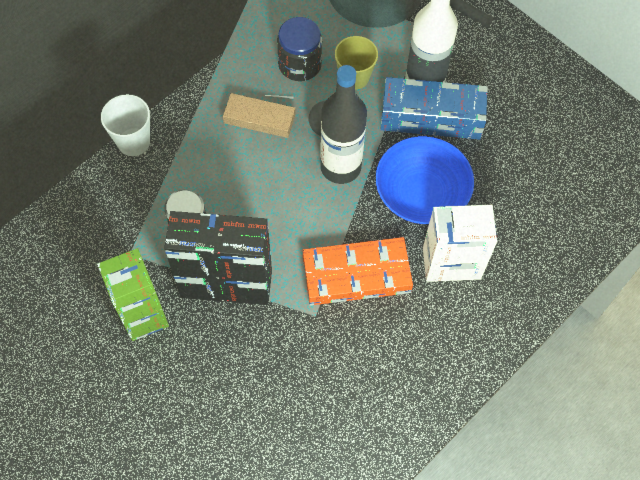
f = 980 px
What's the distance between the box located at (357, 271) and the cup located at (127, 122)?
0.52 m

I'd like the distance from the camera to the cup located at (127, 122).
1.82 m

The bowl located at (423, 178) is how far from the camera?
1.80 m

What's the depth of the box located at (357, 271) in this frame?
1.68 m

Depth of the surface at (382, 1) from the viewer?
1.86 m

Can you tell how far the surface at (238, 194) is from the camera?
1.78 m

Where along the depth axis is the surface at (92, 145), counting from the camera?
2.41 m

